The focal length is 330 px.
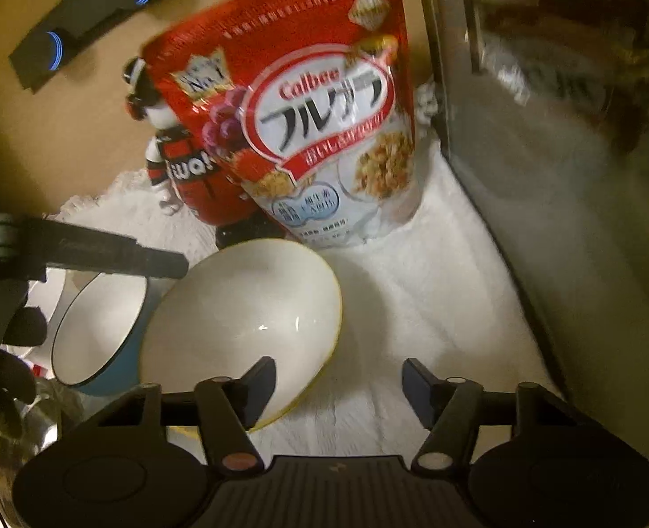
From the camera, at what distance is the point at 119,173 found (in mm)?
401

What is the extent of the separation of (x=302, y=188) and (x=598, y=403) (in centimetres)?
25.6

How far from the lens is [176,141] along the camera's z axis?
0.262 meters

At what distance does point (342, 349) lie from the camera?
24.0 centimetres

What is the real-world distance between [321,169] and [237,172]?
0.071m

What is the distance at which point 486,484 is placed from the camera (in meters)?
0.042

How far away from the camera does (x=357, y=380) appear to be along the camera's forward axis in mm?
220

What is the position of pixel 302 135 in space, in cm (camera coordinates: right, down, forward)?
(-1.8, -10.4, 25.5)

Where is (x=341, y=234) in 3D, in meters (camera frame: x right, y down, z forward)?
(0.015, -0.026, 0.298)

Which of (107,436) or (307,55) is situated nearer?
(107,436)

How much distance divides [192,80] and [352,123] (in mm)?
137

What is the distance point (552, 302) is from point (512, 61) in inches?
9.26

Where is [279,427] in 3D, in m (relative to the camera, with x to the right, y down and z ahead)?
(-0.032, 0.113, 0.210)

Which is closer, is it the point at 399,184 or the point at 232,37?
the point at 232,37

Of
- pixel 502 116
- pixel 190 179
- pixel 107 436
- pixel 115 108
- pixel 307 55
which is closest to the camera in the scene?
pixel 107 436

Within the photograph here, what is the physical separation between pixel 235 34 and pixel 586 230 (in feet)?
0.878

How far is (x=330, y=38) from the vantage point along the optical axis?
232 millimetres

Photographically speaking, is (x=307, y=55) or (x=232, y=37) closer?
(x=232, y=37)

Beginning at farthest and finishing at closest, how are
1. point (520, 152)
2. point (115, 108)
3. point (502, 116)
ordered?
point (115, 108)
point (502, 116)
point (520, 152)

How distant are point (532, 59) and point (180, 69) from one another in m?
0.296

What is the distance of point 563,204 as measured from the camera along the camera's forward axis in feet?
0.471

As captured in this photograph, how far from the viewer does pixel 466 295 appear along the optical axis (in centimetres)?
23.8

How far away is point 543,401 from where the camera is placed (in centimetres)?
6.9
